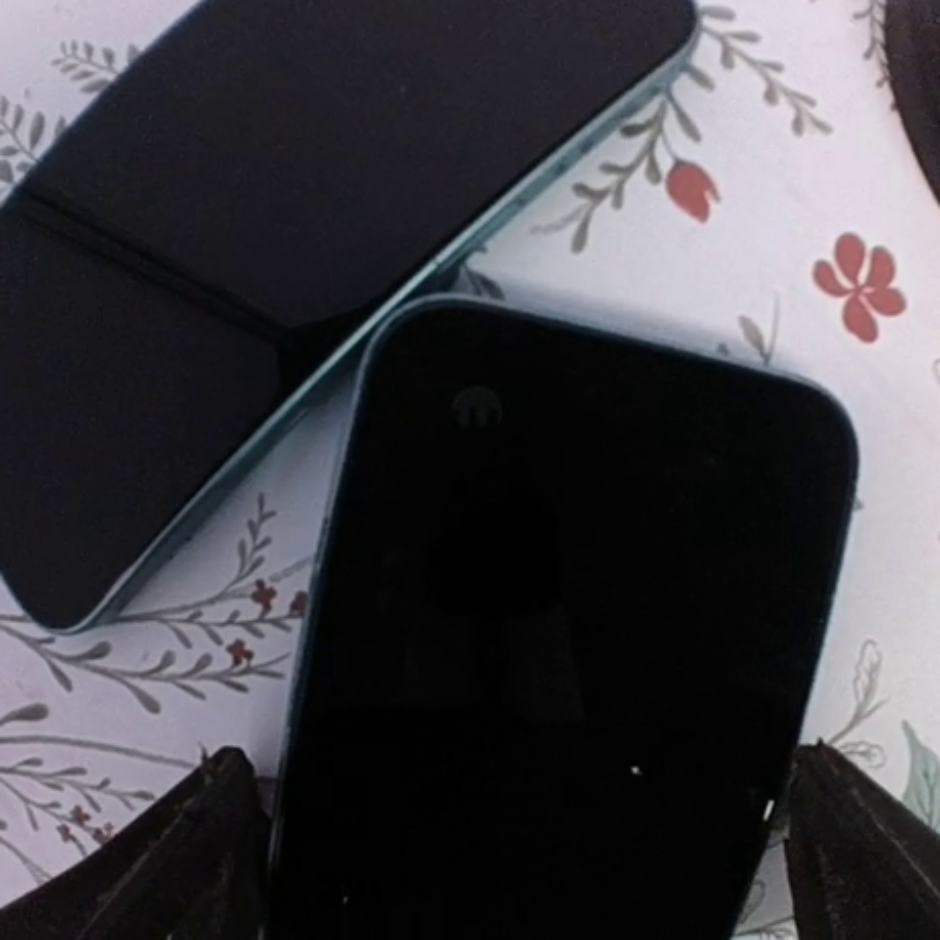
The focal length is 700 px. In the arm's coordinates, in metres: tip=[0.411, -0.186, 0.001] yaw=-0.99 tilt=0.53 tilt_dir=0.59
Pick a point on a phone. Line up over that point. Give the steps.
Phone: at (578, 570)
Spot straight below the gripper: (526, 791)
Error right in the picture ≈ 0.007 m
Error up in the picture ≈ 0.034 m
Picture right, in the arm's axes = (cos(yaw), sin(yaw)) = (cos(-0.99), sin(-0.99)) = (0.549, -0.836)
Picture up, in the arm's axes = (-sin(yaw), cos(yaw)) = (0.836, 0.549)
Move = error right × picture right + error up × picture up = 0.007 × (0.549, -0.836) + 0.034 × (0.836, 0.549) = (0.032, 0.013) m
Target = tip + move = (0.411, -0.186) + (0.032, 0.013) = (0.443, -0.173) m
Length of the move = √(0.032² + 0.013²) = 0.035 m
Already lined up (within 0.02 m)? 0.035 ≥ 0.02, so no
